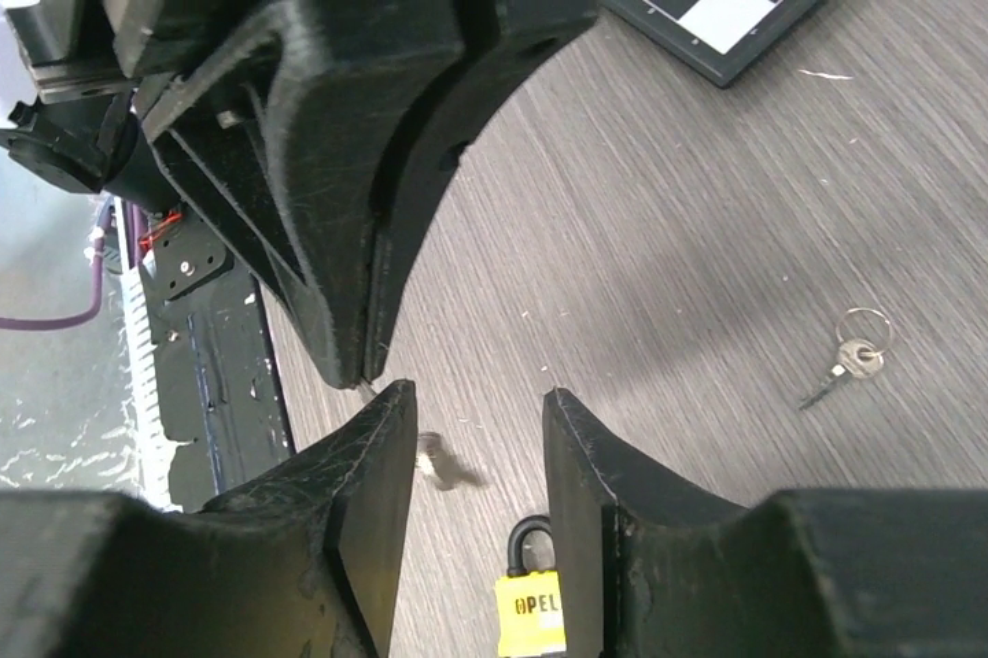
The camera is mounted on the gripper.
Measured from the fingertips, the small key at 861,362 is 8.3 inches away.
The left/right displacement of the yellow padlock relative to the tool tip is 0.8 inches right.
